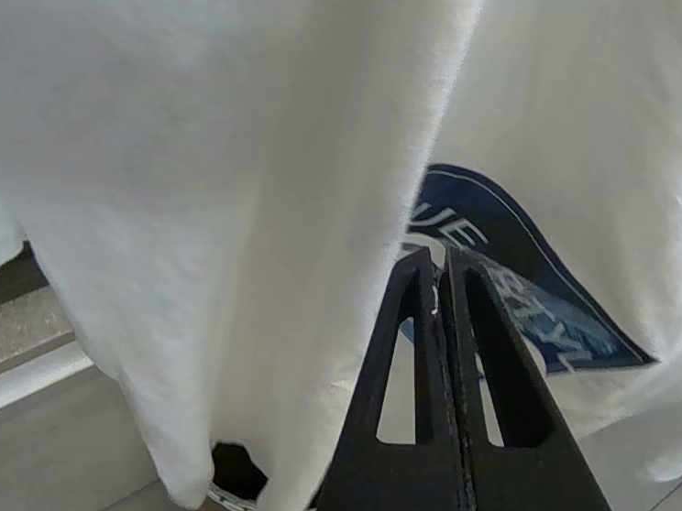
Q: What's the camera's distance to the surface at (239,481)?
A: Approximately 32.2in
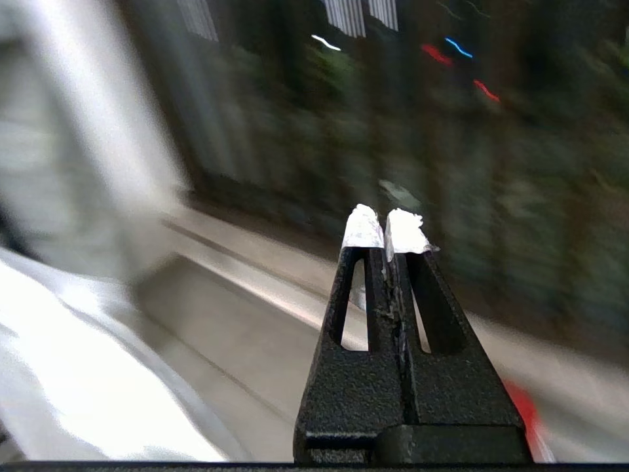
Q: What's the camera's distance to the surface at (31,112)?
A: Approximately 32.8in
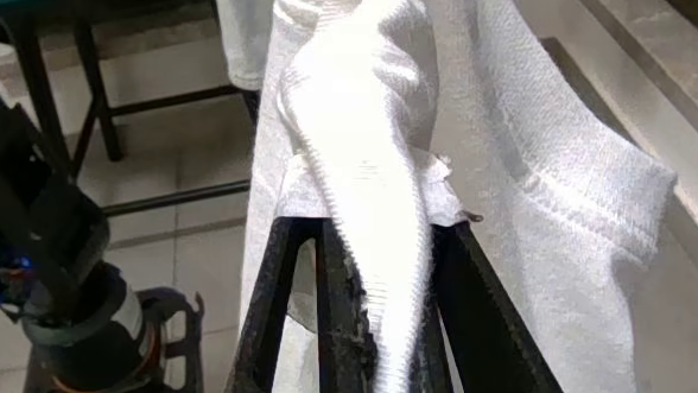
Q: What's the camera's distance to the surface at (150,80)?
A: Approximately 74.1in
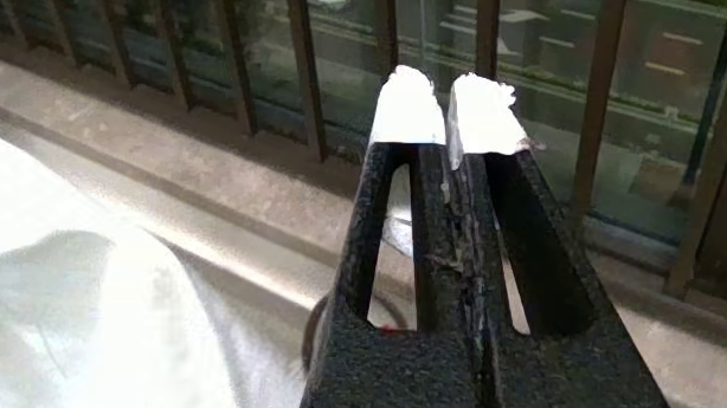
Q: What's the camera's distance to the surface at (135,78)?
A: Approximately 50.1in
